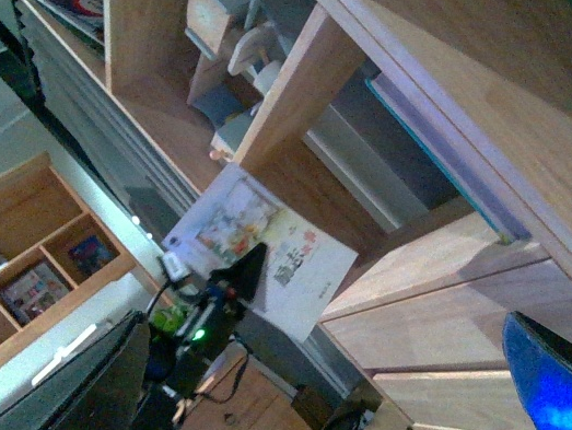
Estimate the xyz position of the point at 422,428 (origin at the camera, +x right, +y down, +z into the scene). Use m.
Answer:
(0.292, 0.456, 0.909)

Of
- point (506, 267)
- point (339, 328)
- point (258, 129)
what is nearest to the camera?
point (506, 267)

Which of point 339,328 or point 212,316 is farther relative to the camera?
point 339,328

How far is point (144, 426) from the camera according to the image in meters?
0.444

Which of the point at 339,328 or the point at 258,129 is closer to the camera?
the point at 258,129

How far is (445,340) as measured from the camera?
0.659 metres

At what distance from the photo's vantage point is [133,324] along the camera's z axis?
92 millimetres

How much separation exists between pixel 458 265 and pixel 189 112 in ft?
2.206

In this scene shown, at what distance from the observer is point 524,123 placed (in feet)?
1.430

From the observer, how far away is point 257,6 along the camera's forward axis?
2.060 feet

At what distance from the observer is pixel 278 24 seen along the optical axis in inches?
25.53

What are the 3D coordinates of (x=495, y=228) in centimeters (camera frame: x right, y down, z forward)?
(23.8, 1.5, 49.1)

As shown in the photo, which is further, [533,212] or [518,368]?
[533,212]

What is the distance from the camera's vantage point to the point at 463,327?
60.9cm

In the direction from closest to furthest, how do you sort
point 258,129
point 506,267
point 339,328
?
point 506,267, point 258,129, point 339,328

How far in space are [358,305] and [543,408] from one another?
27.84 inches

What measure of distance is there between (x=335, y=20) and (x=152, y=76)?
65.1cm

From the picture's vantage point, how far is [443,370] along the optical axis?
0.735 m

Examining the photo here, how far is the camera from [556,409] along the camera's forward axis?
8.2 centimetres

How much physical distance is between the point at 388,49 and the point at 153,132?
0.645m

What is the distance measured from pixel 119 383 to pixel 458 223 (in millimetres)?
697

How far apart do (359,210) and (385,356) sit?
0.357 m

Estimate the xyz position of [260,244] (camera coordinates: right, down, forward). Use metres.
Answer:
(-0.031, 0.037, 0.537)
